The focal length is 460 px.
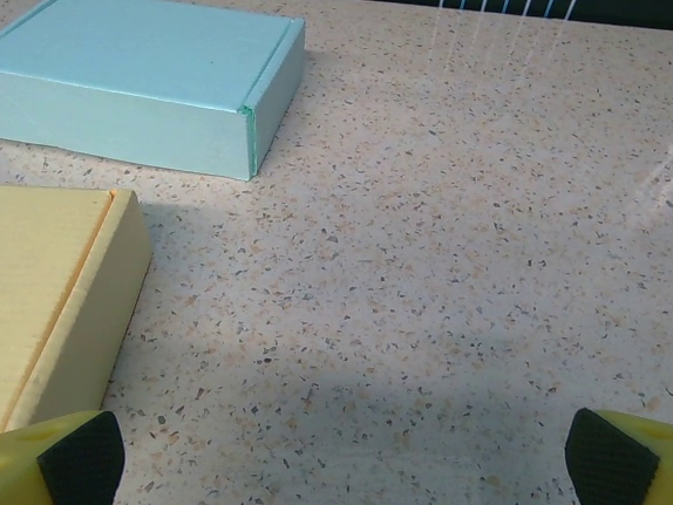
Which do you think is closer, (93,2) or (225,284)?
(225,284)

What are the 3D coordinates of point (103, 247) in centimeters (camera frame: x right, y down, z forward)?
(-8.1, -0.2, 16.0)

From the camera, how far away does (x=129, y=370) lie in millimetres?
174

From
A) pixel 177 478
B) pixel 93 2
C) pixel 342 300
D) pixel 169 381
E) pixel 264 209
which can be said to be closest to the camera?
pixel 177 478

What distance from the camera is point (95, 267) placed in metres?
0.155

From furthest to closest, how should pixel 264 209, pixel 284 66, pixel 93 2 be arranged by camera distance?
pixel 93 2
pixel 284 66
pixel 264 209

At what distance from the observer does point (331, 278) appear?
0.207 m

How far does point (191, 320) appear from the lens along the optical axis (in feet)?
0.623

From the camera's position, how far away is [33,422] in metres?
0.123

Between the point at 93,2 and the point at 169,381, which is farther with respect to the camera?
the point at 93,2

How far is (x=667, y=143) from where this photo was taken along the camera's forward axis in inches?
11.31

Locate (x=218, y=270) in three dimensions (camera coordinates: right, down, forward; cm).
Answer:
(-5.3, 0.8, 20.7)

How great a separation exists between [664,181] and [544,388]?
0.167m

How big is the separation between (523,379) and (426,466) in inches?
2.15

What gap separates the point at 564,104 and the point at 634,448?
0.291m

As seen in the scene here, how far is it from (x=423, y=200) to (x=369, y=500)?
148 millimetres

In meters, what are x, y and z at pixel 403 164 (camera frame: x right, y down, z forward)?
(0.038, -0.049, 0.260)

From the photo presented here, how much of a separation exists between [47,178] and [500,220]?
9.31 inches

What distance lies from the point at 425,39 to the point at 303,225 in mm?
220

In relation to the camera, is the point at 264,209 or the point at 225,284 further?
the point at 264,209

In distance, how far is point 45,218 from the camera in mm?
167

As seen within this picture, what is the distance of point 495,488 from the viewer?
15.3 cm

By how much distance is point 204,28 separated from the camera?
263 mm
